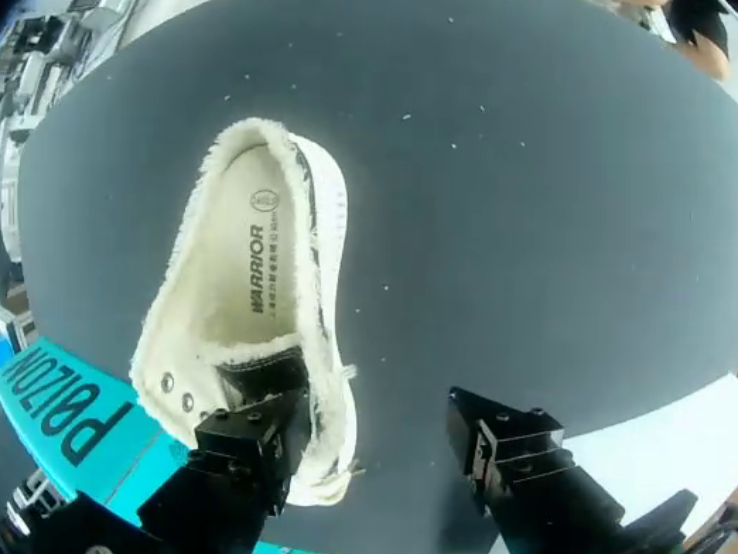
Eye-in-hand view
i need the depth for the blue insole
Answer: not in this picture
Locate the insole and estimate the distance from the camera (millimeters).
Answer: (x=253, y=269), 159 mm
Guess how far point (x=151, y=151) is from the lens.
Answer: 171 mm
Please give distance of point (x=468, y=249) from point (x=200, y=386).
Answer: 167 mm
